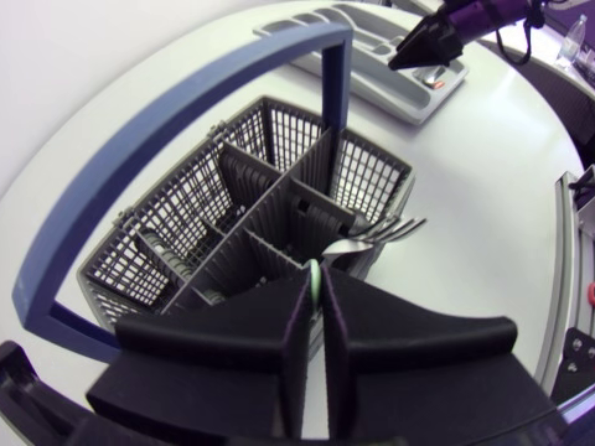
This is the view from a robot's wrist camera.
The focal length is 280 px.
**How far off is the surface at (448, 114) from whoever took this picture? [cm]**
The camera is separated from the surface at (448, 114) by 39.8 cm.

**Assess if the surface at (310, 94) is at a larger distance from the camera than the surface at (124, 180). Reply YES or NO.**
YES.

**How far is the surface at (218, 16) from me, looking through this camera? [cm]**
The scene depth at the surface at (218, 16) is 62.4 cm.

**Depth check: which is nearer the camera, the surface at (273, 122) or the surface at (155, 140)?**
Out of the surface at (273, 122) and the surface at (155, 140), closest to the camera is the surface at (155, 140).

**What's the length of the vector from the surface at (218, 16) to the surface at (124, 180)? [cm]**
A string stretched from the surface at (218, 16) to the surface at (124, 180) would measure 81.3 cm.

